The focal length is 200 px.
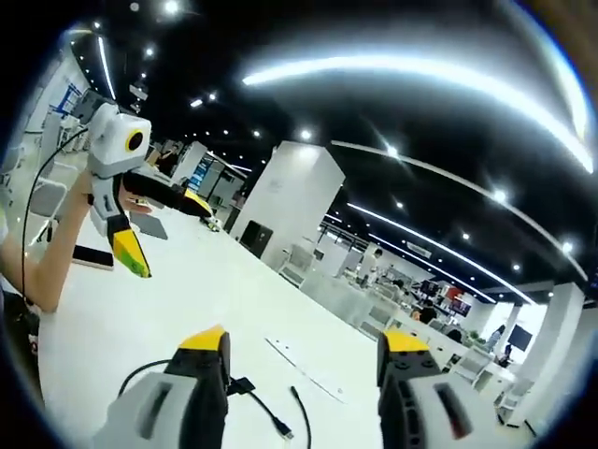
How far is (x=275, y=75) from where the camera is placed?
172.7 cm

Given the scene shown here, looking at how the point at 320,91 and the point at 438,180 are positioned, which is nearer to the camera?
the point at 320,91

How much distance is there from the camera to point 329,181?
11.701 feet

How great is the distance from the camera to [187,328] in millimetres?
364

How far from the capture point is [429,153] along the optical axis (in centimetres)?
223.7

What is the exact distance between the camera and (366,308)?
103.9 centimetres

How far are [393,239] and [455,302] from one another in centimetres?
258.4

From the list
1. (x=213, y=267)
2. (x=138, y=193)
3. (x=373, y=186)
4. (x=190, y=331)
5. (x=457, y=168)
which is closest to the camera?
(x=138, y=193)

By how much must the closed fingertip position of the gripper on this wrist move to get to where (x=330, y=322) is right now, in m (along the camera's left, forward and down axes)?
(-0.131, 0.775, 0.361)

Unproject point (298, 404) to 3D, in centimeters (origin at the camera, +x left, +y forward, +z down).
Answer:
(0.6, 30.4, 35.1)

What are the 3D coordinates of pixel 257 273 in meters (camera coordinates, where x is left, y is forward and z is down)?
(0.248, 1.078, 0.201)

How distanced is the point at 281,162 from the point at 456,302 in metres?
5.302

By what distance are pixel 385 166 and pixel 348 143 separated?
0.831 m

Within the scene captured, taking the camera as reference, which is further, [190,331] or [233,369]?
[190,331]

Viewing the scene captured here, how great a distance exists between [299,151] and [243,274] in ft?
9.727

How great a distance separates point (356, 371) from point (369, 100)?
276.5 centimetres

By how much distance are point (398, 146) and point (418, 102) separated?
0.946 metres

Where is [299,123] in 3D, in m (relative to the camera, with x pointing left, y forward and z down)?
(0.036, 3.174, -2.092)

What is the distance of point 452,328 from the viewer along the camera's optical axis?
2.447 metres

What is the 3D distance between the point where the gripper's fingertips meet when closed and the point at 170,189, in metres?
0.236

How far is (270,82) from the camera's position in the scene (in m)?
2.370

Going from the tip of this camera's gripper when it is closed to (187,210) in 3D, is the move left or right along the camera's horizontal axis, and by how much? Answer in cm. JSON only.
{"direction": "left", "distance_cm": 16.8}

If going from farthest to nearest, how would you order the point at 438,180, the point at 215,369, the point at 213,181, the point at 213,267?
the point at 213,181 → the point at 438,180 → the point at 213,267 → the point at 215,369

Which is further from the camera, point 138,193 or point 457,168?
point 457,168

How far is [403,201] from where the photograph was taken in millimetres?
3874

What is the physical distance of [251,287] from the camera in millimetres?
843

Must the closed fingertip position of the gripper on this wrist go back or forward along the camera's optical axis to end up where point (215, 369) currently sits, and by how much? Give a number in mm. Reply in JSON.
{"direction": "back", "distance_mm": 69}
